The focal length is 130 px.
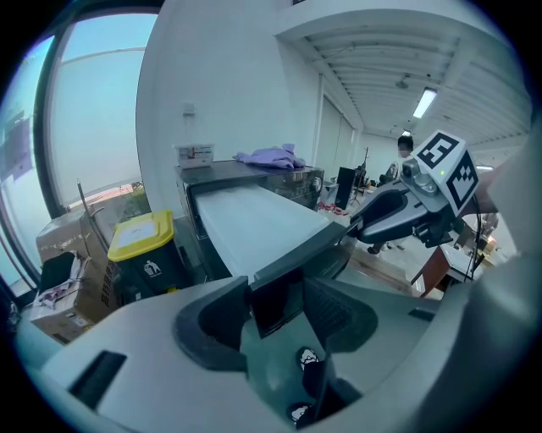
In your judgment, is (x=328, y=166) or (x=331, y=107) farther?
(x=328, y=166)

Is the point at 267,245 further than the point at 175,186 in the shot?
No

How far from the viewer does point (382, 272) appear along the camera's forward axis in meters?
1.14

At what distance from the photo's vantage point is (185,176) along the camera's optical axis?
303mm

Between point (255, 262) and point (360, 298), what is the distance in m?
0.09

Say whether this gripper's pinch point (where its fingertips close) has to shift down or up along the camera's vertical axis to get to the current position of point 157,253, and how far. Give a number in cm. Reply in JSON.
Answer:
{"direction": "down", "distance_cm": 13.5}

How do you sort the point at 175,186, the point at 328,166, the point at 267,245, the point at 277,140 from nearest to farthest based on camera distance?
the point at 267,245
the point at 175,186
the point at 277,140
the point at 328,166

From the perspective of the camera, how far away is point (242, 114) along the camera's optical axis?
3.151 ft

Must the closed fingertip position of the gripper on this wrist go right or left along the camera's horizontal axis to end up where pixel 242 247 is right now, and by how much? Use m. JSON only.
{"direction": "left", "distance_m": 0.040}

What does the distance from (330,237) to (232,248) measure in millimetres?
102

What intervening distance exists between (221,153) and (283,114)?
36.33 inches

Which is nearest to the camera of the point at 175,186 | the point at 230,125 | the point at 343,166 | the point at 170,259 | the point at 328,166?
the point at 170,259

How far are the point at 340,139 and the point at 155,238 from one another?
14.854ft

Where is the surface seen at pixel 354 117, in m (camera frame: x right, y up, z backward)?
(2.736, 3.296, -3.251)

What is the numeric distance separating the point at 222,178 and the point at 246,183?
69mm

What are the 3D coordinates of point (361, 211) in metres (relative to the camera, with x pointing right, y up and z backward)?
(0.144, 0.007, -0.185)

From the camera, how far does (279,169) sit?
0.44 metres

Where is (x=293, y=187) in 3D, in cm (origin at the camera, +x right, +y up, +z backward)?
(7.0, 9.8, -43.6)

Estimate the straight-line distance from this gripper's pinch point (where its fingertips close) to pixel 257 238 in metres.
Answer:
0.05

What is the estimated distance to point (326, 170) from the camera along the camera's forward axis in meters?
3.17

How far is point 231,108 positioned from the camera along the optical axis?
0.87 m

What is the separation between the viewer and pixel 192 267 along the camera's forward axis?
943 millimetres

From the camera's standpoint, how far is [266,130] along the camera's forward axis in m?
1.21

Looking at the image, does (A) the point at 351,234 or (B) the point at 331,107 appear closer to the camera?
(A) the point at 351,234

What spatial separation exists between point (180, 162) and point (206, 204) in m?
0.37

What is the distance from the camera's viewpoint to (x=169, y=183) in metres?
0.77

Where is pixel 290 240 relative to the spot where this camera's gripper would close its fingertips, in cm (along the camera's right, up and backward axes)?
(1.1, 2.6, -2.7)
